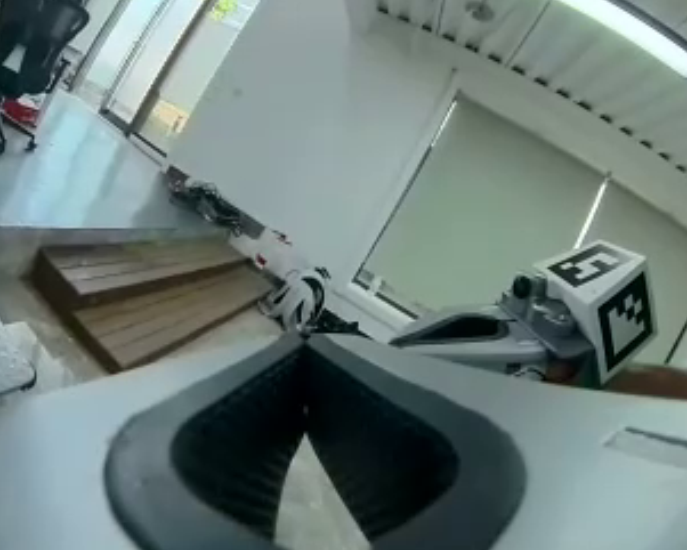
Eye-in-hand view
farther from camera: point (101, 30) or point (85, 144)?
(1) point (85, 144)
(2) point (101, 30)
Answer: 2
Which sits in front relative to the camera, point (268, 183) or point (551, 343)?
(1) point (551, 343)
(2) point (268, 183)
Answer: 1
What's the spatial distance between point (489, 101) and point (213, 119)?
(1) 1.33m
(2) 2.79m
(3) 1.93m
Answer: 2
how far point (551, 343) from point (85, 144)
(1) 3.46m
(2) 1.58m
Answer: 1
